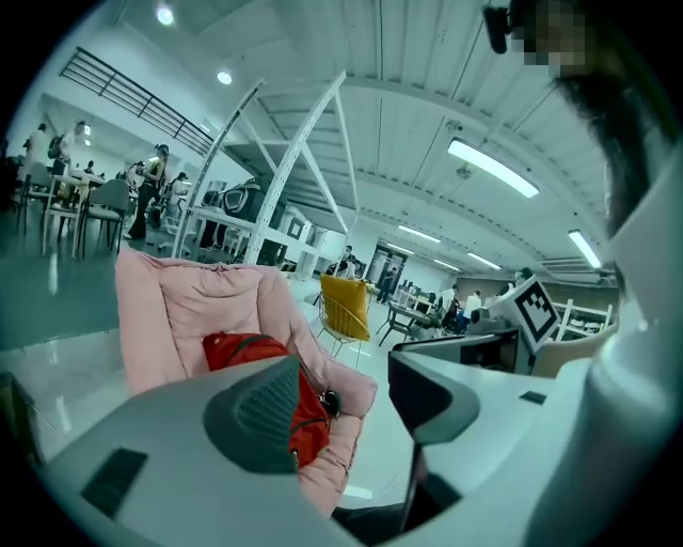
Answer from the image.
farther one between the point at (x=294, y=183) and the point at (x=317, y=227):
the point at (x=317, y=227)
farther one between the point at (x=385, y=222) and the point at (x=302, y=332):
the point at (x=385, y=222)
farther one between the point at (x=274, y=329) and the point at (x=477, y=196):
the point at (x=477, y=196)
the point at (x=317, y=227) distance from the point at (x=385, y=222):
2.33 metres
